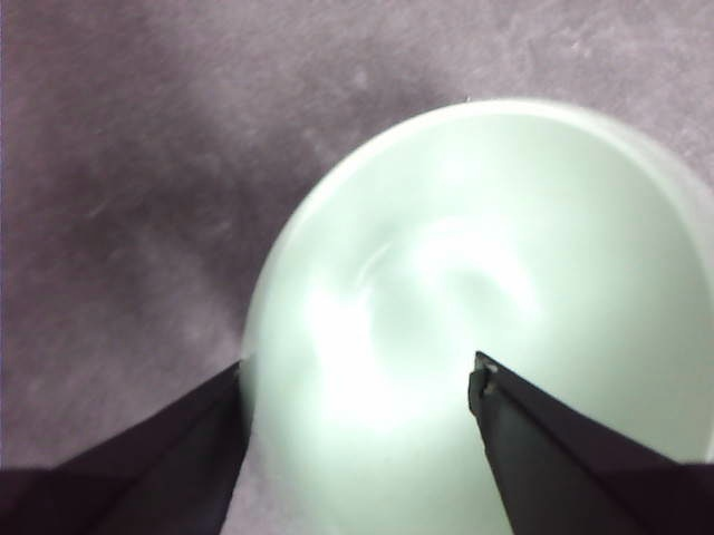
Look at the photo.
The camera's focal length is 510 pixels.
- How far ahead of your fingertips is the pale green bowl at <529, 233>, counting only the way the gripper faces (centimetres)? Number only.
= 7.4
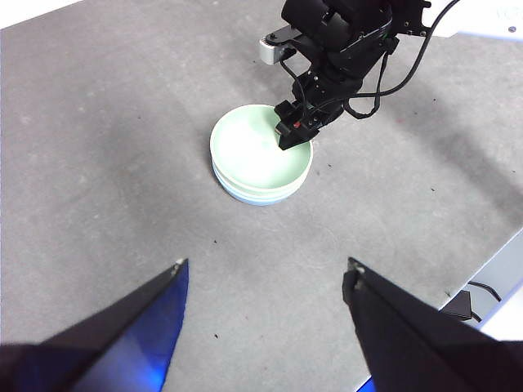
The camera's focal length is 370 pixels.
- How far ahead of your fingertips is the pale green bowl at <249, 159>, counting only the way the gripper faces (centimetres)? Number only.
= 41.3
